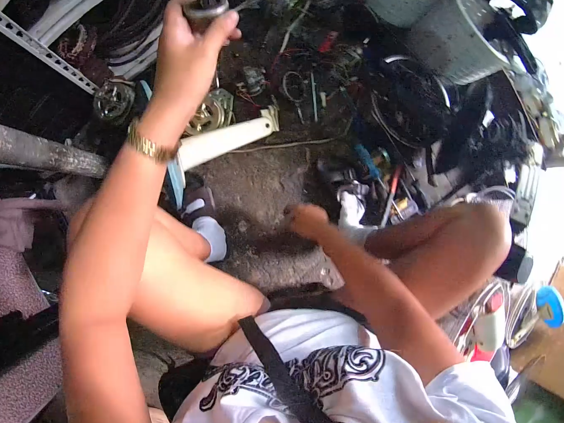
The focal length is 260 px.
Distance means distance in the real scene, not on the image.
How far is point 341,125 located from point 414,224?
1.312 feet

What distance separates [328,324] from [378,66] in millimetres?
717

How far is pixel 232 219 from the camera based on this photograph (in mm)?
724

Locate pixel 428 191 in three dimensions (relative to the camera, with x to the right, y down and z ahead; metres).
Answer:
(0.491, -0.062, 0.764)

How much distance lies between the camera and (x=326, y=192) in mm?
726

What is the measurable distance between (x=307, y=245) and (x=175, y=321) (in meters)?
0.48

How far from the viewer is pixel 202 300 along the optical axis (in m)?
0.36

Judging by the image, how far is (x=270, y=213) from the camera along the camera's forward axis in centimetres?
72.8

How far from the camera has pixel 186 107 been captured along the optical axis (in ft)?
0.64

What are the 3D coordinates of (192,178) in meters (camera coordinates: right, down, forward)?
(-0.242, -0.090, 0.672)

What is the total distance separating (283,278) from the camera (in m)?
0.74

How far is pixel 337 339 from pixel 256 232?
449mm

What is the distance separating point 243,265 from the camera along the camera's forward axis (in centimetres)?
72.7

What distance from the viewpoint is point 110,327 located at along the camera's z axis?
18.7cm

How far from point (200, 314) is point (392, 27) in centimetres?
92.9

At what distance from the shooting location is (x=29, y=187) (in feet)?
1.54

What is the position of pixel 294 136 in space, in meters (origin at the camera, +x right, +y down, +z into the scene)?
(0.039, -0.217, 0.729)
